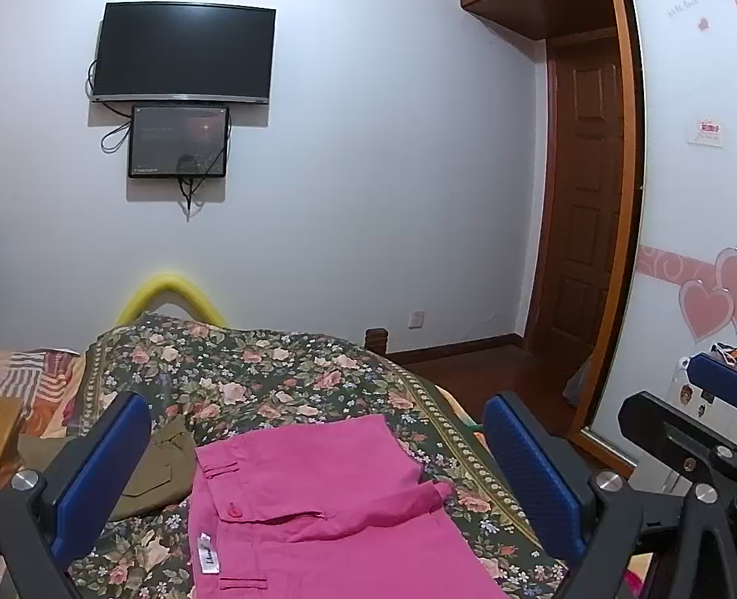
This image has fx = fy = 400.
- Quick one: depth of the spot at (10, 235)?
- 1.146 m
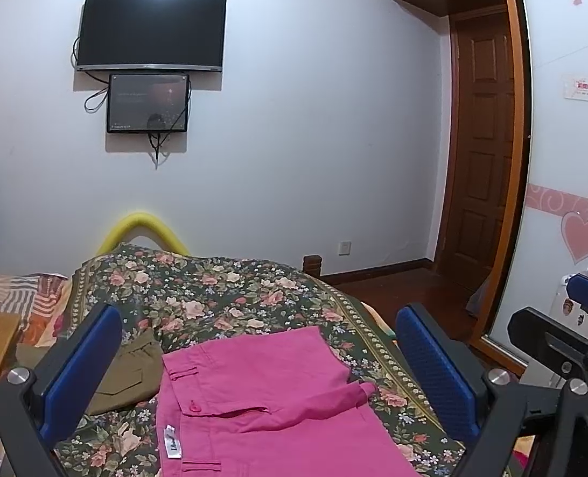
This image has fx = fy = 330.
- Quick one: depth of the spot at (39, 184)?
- 1.274 m
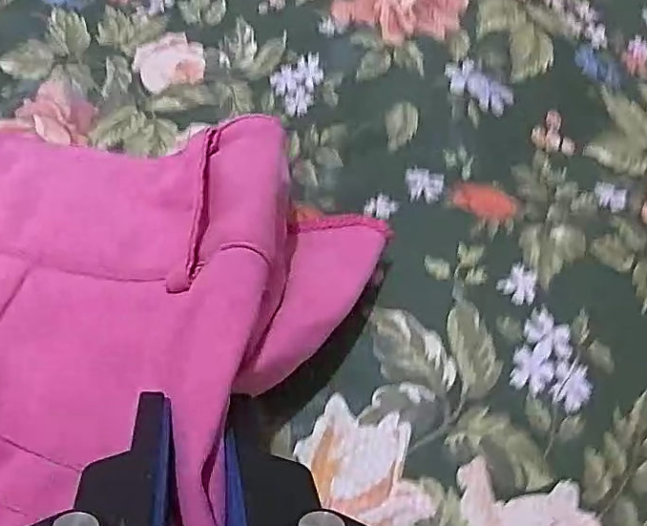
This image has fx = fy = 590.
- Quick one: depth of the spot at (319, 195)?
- 0.199 m
